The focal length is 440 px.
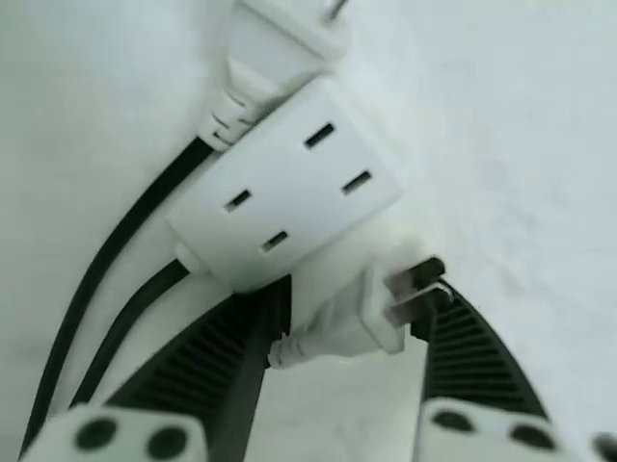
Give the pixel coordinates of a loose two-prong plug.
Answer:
(352, 322)

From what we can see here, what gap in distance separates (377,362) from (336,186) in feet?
0.194

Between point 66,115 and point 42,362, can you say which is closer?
point 66,115

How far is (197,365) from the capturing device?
0.092 metres

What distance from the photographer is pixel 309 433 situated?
14.6cm

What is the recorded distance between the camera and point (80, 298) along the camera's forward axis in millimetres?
129

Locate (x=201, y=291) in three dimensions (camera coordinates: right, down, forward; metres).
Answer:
(-0.029, 0.019, 0.126)

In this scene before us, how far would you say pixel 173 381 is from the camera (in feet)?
0.285

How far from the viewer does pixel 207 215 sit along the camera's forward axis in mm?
109

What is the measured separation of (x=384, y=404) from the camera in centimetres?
13.7

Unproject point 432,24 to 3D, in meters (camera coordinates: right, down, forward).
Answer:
(0.027, -0.042, 0.092)

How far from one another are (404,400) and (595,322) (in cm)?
5.8

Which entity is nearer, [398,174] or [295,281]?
[398,174]

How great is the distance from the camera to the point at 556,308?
0.118m

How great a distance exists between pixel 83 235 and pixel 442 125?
98mm

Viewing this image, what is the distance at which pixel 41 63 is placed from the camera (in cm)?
10.1

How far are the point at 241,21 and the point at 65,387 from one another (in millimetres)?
129

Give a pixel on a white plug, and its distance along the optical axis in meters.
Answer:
(281, 43), 0.096 meters

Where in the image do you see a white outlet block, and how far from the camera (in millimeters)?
(290,192), 105 millimeters
